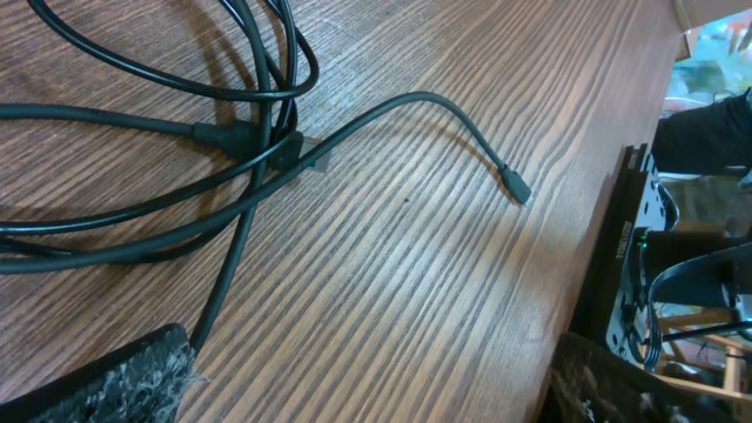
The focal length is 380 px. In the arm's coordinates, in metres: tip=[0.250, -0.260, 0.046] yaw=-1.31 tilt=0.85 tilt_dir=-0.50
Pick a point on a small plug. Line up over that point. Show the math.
Small plug: at (518, 188)
Going straight down, the gripper lands at: (271, 315)
Error right in the picture ≈ 0.174 m
Error up in the picture ≈ 0.069 m
Picture right, in the arm's axes = (cos(yaw), sin(yaw)) = (cos(-1.31), sin(-1.31)) = (0.258, -0.966)
Picture up, in the arm's axes = (-sin(yaw), cos(yaw)) = (0.966, 0.258)
Move = error right × picture right + error up × picture up = 0.174 × (0.258, -0.966) + 0.069 × (0.966, 0.258) = (0.112, -0.150) m
Target = tip + move = (0.250, -0.260) + (0.112, -0.150) = (0.362, -0.410) m
Distance to move = √(0.112² + (-0.150)²) = 0.187 m
Lined up already (within 0.02 m)? 0.187 ≥ 0.02, so no
